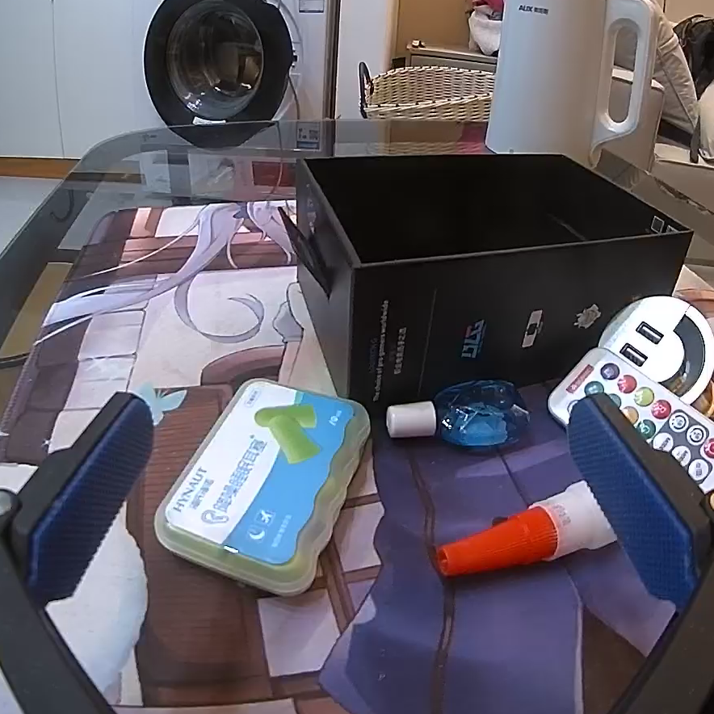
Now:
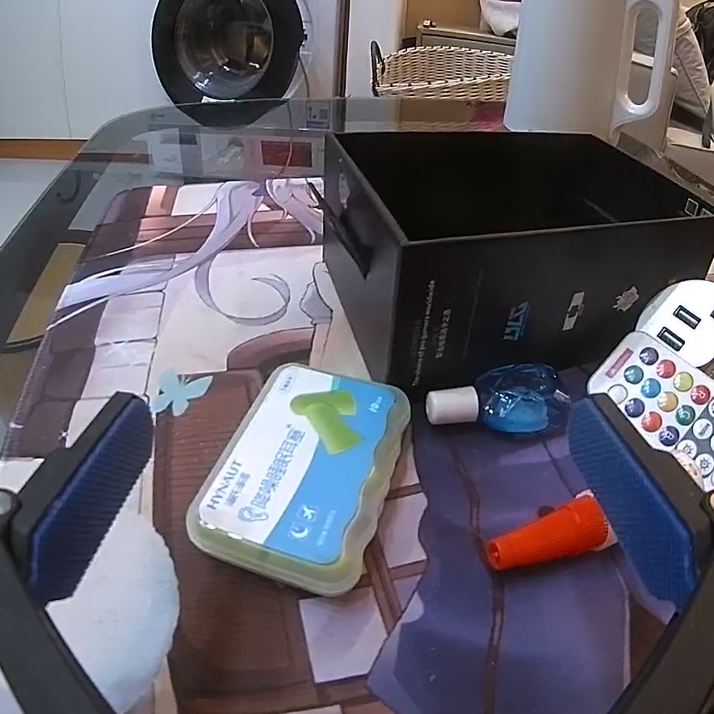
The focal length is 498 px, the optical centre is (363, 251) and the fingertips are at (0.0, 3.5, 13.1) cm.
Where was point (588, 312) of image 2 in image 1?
[548, 329]
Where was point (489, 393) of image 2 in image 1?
[446, 408]
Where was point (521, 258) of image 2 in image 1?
[477, 278]
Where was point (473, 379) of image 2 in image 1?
[432, 394]
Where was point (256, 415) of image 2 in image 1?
[222, 426]
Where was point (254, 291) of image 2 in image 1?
[230, 311]
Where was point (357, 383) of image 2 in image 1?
[319, 397]
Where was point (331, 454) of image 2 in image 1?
[290, 464]
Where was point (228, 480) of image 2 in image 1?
[193, 485]
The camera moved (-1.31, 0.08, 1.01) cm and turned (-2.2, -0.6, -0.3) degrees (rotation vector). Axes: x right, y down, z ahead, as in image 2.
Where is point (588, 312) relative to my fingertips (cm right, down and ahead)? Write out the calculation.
Match in image 1: (548, 329)
Lens distortion: too large to triangulate
Estimated depth ≈ 19.5 cm
Right of the camera ≈ 9.6 cm
Down from the camera ≈ 2.6 cm
From the fingertips = (right, down, depth) − fingertips = (9.6, 2.6, 19.5) − (0.0, 3.5, 13.1) = (9.6, -0.9, 6.4) cm
Between the fingers? no
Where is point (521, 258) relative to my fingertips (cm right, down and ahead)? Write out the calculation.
Match in image 1: (477, 278)
Lens distortion: too large to triangulate
Estimated depth ≈ 16.9 cm
Right of the camera ≈ 5.6 cm
Down from the camera ≈ 0.2 cm
From the fingertips = (right, down, depth) − fingertips = (5.6, 0.2, 16.9) − (0.0, 3.5, 13.1) = (5.6, -3.3, 3.8) cm
Between the fingers? no
